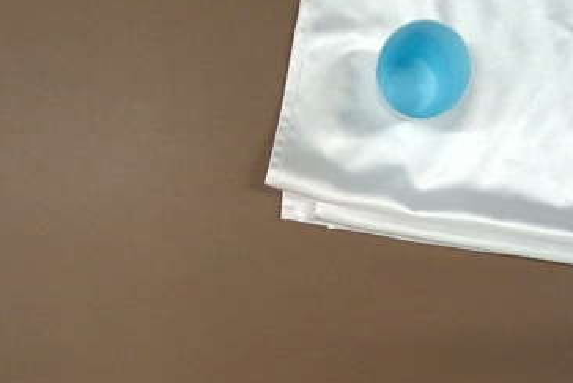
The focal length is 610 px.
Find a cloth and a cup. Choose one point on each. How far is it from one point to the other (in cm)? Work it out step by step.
Cloth: pixel (558, 100), depth ≈ 55.3 cm
Cup: pixel (425, 70), depth ≈ 53.0 cm
Difference in the image plane ≈ 12.8 cm
Depth difference = 55.3 − 53.0 = 2.3 cm
Total distance = √(difference in the image plane² + depth difference²) = √(12.8² + 2.3²) = 13.0 cm
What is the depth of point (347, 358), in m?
0.596
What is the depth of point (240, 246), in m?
0.588
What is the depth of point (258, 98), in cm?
56.9
